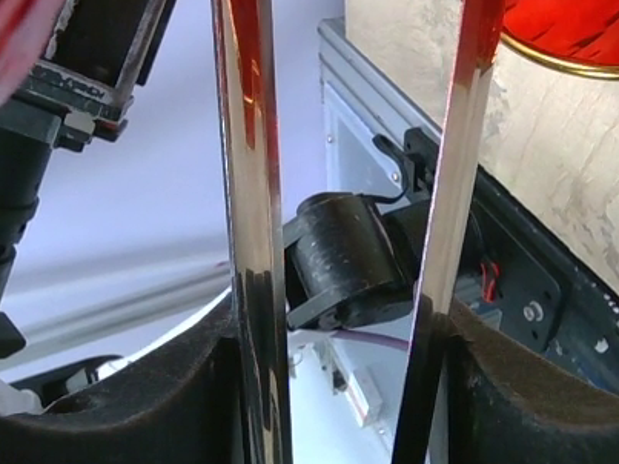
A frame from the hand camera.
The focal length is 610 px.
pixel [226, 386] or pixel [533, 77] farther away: pixel [533, 77]
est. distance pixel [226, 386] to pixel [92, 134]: 14.1 centimetres
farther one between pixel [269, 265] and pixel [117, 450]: pixel [269, 265]
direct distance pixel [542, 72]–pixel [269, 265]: 28.8 centimetres
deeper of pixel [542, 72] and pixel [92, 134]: pixel [542, 72]
